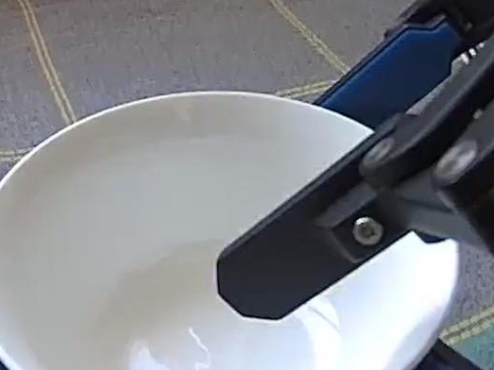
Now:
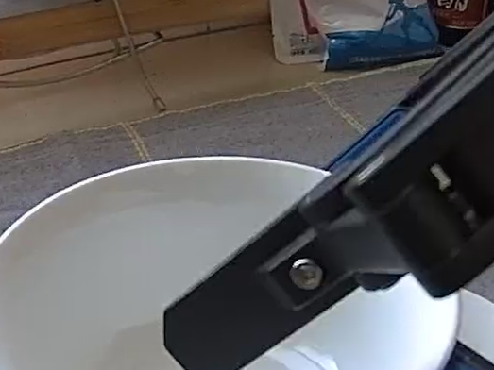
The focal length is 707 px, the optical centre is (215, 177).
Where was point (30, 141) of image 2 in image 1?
out of view
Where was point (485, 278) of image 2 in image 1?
hidden
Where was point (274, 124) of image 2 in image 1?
out of view
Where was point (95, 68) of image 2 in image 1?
out of view
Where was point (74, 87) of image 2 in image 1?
out of view
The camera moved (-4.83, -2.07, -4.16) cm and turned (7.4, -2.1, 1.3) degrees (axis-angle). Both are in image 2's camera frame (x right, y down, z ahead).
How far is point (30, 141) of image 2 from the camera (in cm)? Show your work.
Same point in image 1: out of view, so can't triangulate
Estimated depth ≈ 46.8 cm
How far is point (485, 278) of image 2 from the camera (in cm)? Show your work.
Same point in image 1: hidden, so can't triangulate
Estimated depth ≈ 35.2 cm
